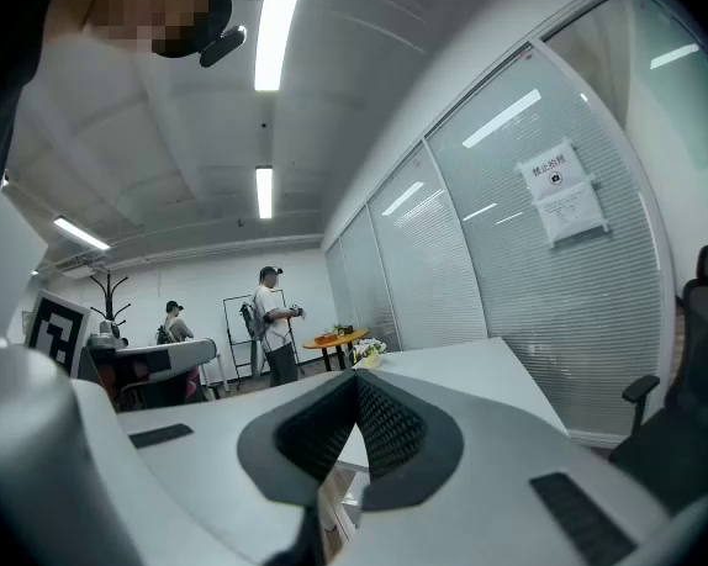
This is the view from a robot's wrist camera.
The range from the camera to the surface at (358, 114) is 206 cm.
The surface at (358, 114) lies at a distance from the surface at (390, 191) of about 140 cm.
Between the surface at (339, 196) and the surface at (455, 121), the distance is 236 cm.
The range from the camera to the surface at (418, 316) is 187 cm.
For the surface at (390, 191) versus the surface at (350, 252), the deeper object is the surface at (350, 252).
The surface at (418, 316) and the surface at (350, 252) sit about 171 cm from each other.
